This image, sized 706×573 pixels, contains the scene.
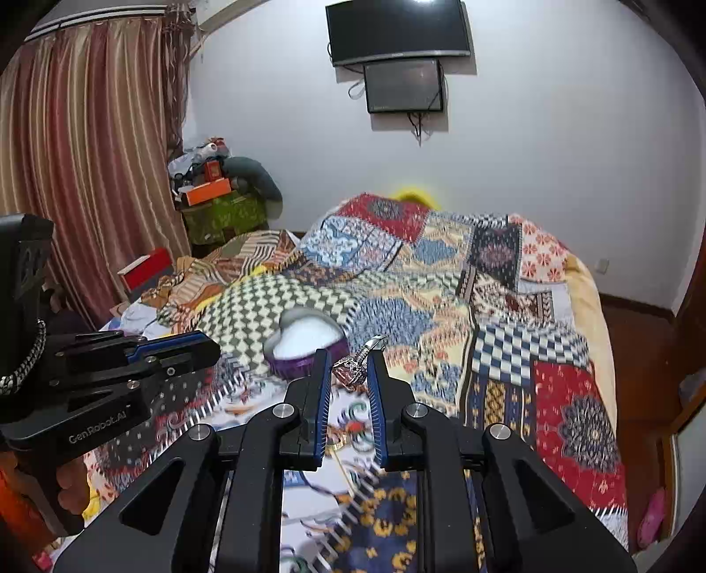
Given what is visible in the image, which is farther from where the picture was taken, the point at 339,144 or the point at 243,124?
the point at 243,124

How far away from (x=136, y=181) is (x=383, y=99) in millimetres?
1647

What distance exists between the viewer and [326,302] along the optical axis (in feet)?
1.353

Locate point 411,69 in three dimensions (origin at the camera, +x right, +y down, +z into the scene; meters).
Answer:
(0.323, -1.075, 0.963)

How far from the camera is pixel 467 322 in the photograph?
31.8 cm

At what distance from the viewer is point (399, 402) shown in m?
0.084

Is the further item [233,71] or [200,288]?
[233,71]

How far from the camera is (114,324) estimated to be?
749 mm

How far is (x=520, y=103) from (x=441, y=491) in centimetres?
151.5

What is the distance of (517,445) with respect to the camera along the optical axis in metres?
0.055

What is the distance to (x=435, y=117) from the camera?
1.119 metres

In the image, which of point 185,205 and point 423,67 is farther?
point 185,205

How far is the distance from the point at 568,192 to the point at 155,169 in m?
2.537

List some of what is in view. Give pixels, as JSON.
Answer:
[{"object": "ring", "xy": [358, 360]}]

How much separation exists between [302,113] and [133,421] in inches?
68.21

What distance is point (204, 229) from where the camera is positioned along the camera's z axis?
1.598m

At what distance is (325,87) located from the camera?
1241 mm

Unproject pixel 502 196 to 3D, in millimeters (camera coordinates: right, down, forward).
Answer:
(829, -496, 1190)
